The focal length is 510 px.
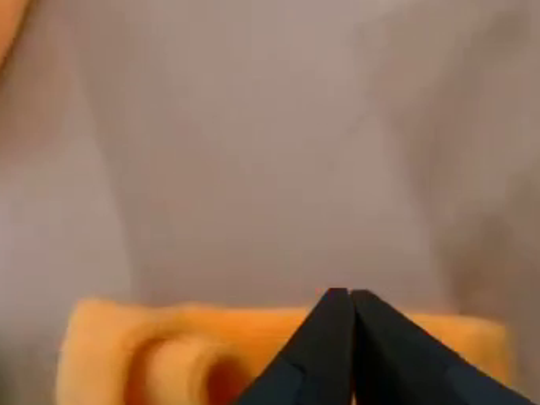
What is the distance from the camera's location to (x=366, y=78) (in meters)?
0.159

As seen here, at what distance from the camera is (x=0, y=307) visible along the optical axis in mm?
187

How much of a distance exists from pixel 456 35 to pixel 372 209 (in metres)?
0.057

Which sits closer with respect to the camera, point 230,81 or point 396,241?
point 396,241

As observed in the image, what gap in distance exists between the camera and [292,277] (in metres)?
0.157

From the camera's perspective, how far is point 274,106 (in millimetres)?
167

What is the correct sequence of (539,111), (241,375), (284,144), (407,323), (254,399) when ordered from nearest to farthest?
(254,399) < (407,323) < (241,375) < (539,111) < (284,144)

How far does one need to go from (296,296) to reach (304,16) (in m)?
0.089

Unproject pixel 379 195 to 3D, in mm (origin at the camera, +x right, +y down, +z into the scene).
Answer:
(33, -2, 152)

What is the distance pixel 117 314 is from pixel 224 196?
51 mm

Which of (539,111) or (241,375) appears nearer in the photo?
(241,375)

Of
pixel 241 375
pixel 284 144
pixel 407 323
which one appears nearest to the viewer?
pixel 407 323

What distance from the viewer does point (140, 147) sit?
179mm

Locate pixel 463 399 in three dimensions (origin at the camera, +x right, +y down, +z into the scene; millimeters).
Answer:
(24, 24, 61)

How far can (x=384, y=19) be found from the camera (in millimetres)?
160

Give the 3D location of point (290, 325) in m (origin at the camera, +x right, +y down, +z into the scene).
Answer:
(0.005, 0.032, 0.132)

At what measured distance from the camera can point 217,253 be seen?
0.541 feet

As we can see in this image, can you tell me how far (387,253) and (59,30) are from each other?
0.144 metres

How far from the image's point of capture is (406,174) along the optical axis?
151 millimetres

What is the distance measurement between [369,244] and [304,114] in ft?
0.149

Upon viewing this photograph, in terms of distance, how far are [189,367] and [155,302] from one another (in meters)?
0.060

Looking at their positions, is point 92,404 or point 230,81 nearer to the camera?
point 92,404

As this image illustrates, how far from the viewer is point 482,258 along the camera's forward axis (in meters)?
0.141
